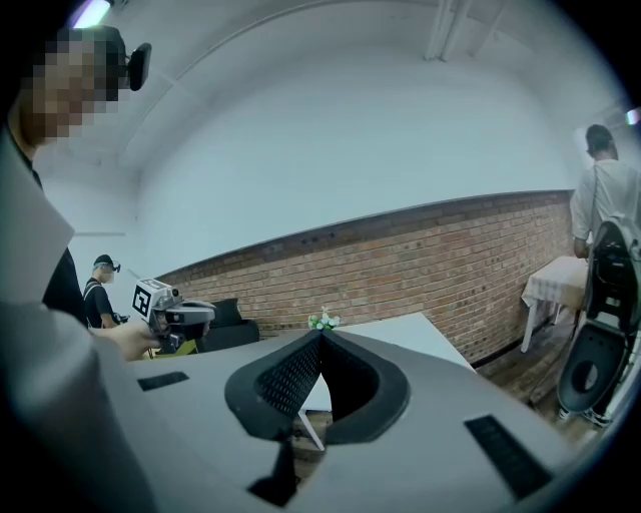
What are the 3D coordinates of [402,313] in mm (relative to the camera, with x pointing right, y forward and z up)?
(544, 918, -383)

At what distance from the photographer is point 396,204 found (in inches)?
29.80

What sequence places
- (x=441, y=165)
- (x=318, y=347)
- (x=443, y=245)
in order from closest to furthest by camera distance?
(x=318, y=347)
(x=441, y=165)
(x=443, y=245)

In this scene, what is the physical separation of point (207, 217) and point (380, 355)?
4.446 ft

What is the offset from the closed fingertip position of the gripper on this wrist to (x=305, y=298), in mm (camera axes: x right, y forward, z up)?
(-101, 938, -242)

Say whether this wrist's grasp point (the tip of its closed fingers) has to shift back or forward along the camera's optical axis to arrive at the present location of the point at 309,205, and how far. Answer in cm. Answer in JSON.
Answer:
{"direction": "forward", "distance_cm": 74.0}

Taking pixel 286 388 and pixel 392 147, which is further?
pixel 392 147

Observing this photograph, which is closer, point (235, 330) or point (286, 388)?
point (286, 388)

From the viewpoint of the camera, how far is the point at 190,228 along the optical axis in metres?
1.05

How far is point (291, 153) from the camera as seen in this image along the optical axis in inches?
33.08

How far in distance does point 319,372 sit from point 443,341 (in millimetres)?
820

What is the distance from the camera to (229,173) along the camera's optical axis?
936 millimetres

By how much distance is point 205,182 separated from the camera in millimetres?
989

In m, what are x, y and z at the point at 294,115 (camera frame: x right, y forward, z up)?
(-0.181, 0.816, 0.967)

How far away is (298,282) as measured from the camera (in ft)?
3.44

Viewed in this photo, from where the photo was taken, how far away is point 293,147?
0.83 metres

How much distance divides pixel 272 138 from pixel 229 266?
1032 millimetres

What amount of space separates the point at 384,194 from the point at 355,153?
29.8cm

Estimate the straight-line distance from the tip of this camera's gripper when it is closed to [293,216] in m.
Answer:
0.83

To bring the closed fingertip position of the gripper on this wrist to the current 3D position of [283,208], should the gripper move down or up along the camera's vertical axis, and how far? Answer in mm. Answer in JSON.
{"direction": "up", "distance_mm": 338}

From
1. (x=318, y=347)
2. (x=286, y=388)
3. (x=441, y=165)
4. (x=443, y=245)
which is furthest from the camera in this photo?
(x=443, y=245)

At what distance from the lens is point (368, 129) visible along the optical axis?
74.4 cm

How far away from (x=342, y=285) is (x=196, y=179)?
4.852 ft

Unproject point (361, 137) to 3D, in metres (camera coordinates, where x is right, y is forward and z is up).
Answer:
(0.237, 0.757, 0.708)

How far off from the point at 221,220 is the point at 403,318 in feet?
4.70

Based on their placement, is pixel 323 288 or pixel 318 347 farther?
pixel 323 288

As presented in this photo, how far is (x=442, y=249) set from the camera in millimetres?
842
